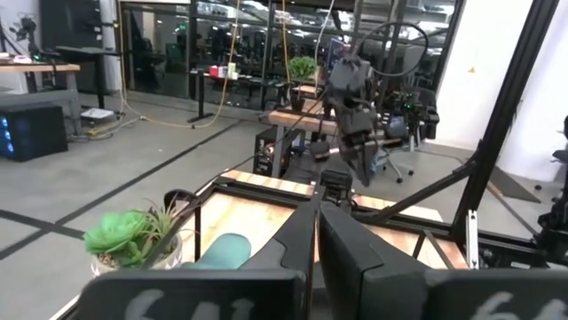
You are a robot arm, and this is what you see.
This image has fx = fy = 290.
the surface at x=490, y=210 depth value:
301.6 cm
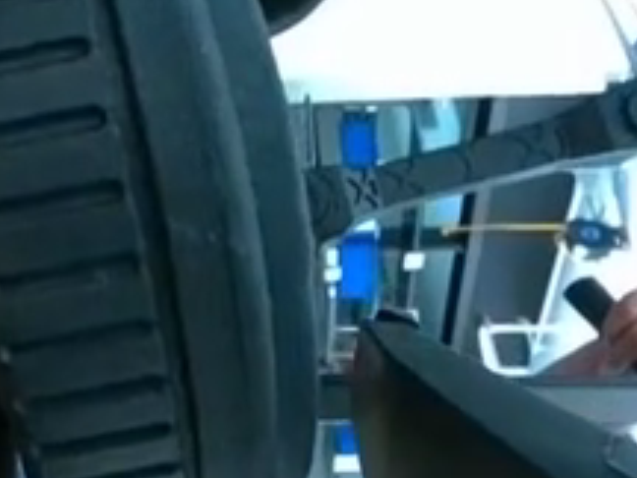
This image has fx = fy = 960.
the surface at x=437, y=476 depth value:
8.9 cm
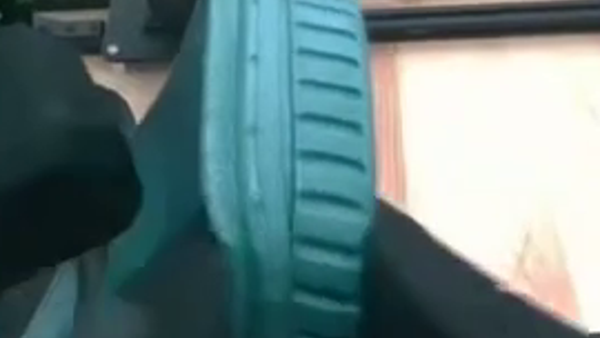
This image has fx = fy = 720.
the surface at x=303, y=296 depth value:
9.3 cm
